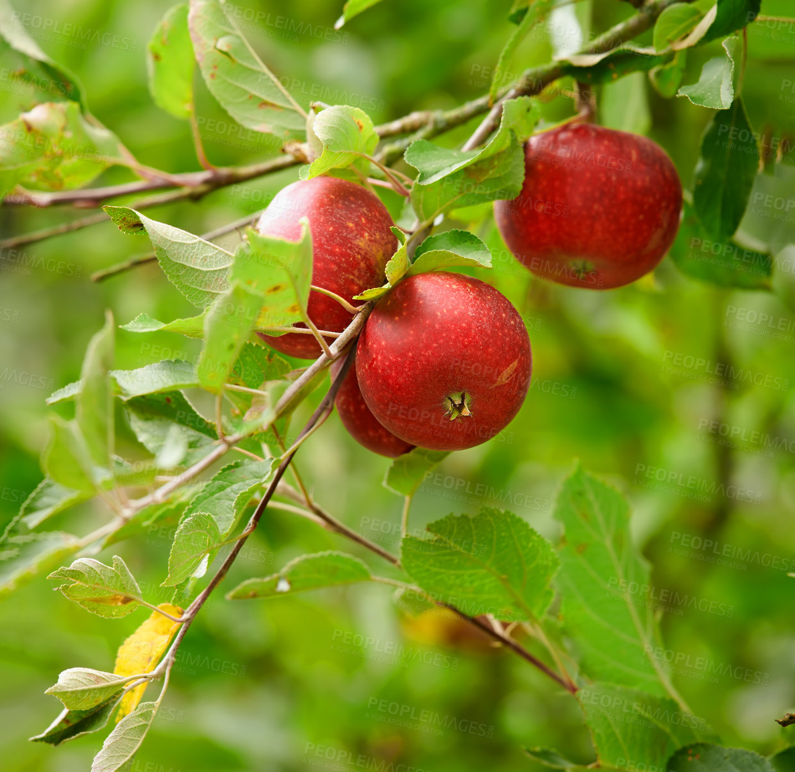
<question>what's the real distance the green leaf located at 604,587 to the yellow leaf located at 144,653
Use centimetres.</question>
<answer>22.9 centimetres</answer>
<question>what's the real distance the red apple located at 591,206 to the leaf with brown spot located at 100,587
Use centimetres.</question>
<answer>25.4 centimetres</answer>
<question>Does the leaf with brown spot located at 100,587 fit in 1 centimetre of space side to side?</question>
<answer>Nope</answer>
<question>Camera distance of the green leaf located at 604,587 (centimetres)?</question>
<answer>55.8 centimetres</answer>
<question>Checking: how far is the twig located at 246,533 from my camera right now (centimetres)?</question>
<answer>40.7 centimetres</answer>
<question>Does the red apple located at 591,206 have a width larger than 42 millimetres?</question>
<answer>Yep</answer>
